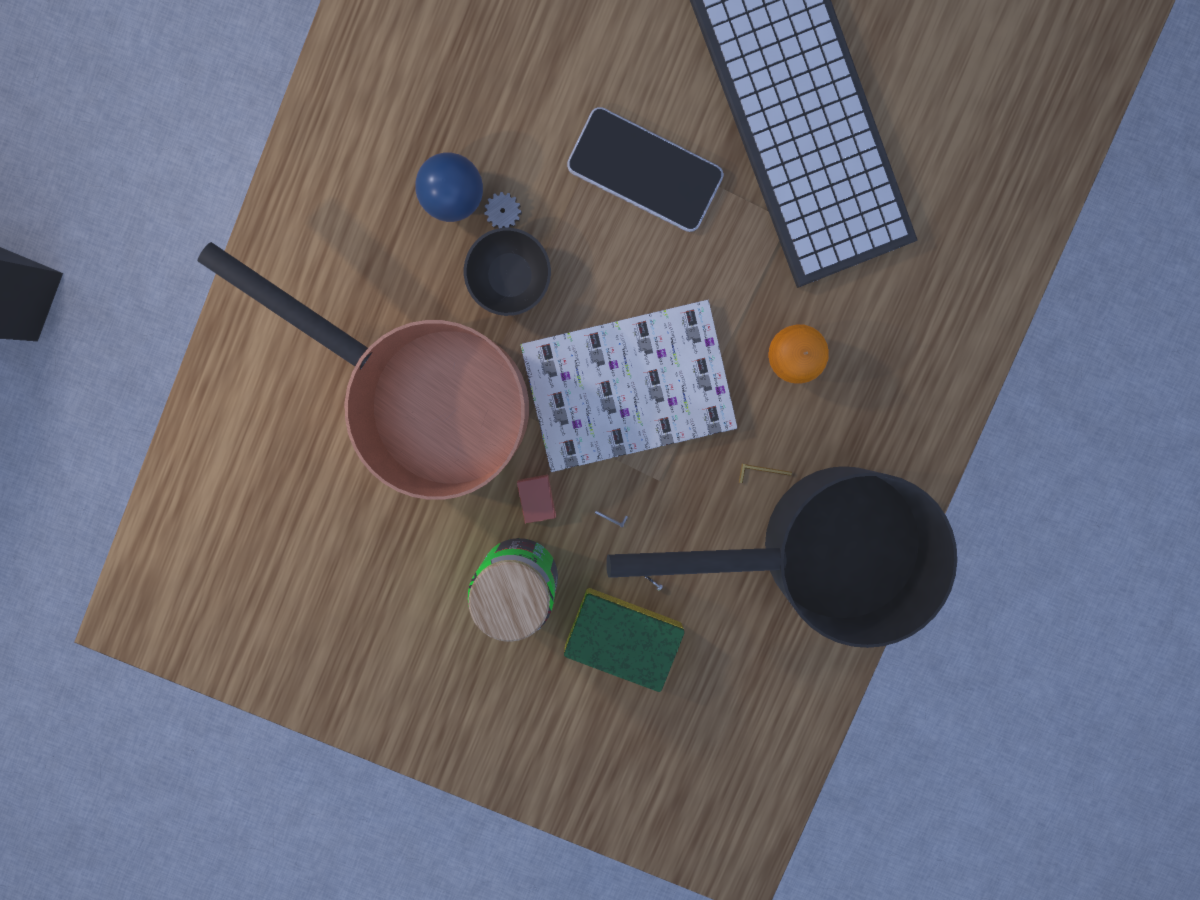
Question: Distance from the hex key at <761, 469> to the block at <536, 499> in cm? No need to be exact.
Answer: 24

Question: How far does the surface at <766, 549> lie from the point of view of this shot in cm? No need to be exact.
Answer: 89

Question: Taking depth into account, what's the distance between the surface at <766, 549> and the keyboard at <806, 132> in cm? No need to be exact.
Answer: 42

